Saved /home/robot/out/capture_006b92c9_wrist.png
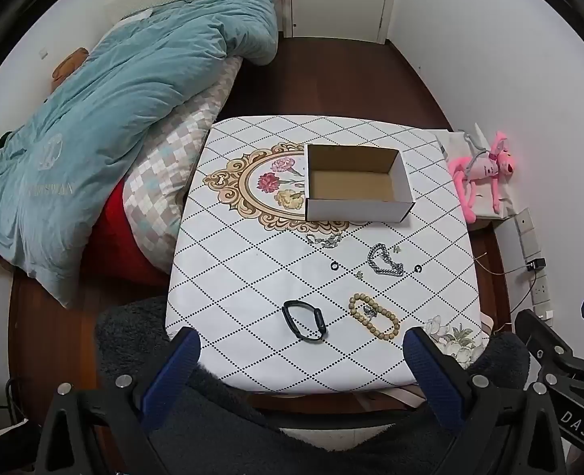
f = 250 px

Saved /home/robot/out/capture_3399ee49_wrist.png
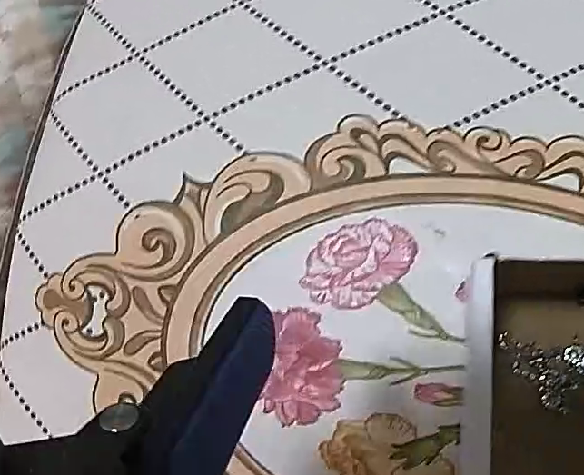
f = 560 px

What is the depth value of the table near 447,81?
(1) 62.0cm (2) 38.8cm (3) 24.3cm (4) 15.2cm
3
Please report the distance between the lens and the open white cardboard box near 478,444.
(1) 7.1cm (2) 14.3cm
2
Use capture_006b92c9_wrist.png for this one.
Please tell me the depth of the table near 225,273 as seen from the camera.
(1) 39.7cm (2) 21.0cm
1
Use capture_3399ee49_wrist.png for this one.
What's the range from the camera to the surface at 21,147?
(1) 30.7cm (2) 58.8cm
1
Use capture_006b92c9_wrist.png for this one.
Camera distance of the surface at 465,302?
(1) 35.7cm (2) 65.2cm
1
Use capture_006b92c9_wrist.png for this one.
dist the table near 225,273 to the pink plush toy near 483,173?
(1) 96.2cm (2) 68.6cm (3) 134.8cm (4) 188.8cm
1
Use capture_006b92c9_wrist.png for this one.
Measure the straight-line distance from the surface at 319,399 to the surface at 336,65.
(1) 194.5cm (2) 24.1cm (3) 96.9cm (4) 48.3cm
1
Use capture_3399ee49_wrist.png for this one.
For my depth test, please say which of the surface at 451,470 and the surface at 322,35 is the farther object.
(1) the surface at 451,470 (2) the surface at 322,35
2
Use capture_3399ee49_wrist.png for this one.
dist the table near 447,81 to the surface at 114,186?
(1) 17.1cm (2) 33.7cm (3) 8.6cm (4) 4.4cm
1
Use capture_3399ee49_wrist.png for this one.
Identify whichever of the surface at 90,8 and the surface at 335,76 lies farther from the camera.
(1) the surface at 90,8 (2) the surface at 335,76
1
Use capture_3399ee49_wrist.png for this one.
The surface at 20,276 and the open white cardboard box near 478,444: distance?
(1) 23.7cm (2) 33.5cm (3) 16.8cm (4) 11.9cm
1
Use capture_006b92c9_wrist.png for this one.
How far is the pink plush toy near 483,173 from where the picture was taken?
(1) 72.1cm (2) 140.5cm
1
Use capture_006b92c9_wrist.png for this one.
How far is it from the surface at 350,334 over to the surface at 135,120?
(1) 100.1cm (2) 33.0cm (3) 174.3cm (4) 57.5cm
4
